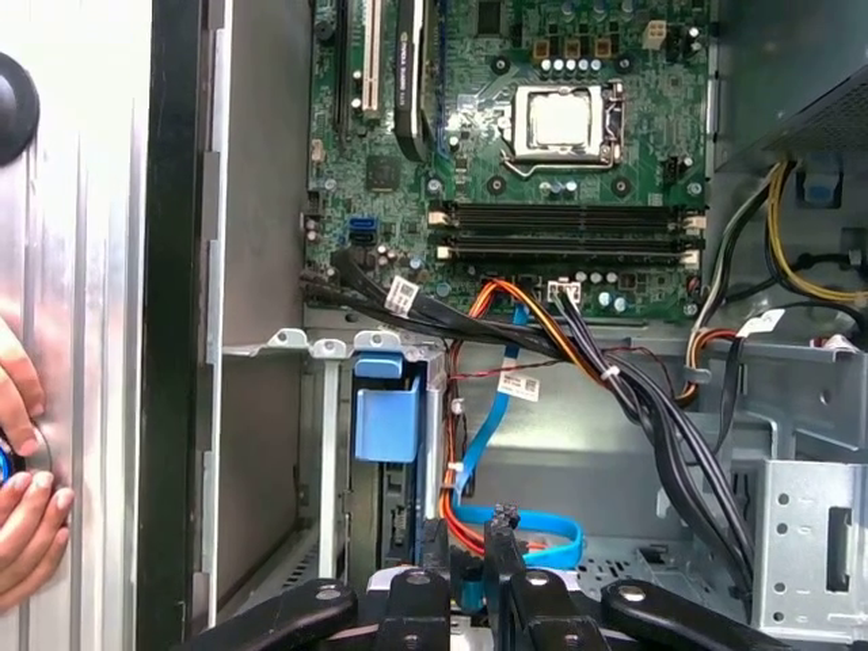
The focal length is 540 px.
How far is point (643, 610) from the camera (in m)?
0.098
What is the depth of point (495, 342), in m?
0.282
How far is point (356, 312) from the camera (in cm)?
35.2
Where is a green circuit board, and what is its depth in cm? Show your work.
Location: (362, 176)
Edges: (311, 147), (704, 161)
Span in the image = √((704 - 311)² + (161 - 147)²) = 393 px
Actual span ≈ 24.2 cm
Distance from the camera = focal length × actual span / span in the image = 540 × 24.2 / 393 = 33.3 cm
